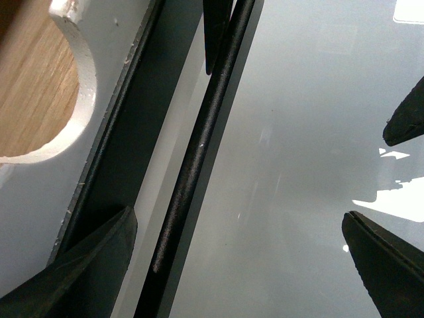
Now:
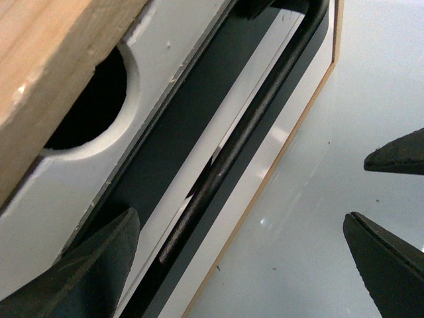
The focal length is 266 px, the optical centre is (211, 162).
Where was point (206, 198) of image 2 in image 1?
moved
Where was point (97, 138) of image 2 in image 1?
moved
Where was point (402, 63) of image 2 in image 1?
hidden
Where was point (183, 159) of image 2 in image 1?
moved
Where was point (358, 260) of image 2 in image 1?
on the gripper
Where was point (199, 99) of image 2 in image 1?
moved
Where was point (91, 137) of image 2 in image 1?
moved
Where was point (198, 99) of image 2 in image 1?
moved
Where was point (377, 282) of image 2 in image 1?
on the gripper
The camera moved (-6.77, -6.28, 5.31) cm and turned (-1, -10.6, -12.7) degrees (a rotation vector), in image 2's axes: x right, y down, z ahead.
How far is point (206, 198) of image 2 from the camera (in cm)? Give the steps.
Same point in image 1: it moved, so can't triangulate
Depth ≈ 8.9 cm
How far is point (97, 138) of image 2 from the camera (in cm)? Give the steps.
Same point in image 1: it moved, so can't triangulate
Depth ≈ 8.2 cm
